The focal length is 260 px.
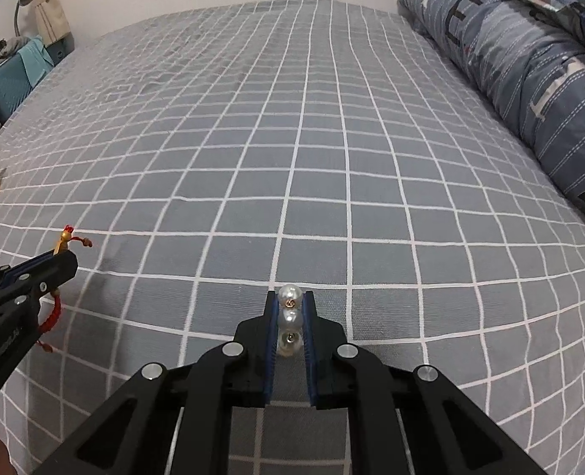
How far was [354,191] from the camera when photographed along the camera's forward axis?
0.211 m

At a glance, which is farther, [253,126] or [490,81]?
[490,81]

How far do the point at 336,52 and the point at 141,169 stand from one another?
462 millimetres

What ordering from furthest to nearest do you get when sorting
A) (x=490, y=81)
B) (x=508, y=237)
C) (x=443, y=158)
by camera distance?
(x=490, y=81)
(x=443, y=158)
(x=508, y=237)

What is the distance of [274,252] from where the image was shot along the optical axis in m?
0.177

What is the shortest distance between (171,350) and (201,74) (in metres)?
0.450

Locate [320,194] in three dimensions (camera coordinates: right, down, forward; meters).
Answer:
(0.023, -0.035, 0.208)

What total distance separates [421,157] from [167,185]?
10.05 inches

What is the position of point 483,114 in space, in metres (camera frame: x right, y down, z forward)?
(0.356, -0.229, 0.346)

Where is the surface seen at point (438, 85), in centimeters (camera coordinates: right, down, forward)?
(28.8, -30.0, 38.9)

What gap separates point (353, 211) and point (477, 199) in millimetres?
136

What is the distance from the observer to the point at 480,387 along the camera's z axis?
4.61 inches

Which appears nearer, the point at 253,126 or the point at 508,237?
the point at 508,237

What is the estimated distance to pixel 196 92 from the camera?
13.31 inches

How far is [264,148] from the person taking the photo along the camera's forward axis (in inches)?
9.73

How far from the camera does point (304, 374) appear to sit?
13.2 centimetres

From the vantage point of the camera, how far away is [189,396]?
5.1 centimetres

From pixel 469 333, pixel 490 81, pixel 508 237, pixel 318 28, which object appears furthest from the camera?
pixel 318 28

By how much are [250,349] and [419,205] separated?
18.7 centimetres

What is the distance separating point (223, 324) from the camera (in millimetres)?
147

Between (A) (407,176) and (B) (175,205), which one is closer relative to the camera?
(B) (175,205)

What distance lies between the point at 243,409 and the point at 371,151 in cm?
24.7

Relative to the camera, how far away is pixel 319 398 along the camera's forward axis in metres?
0.060
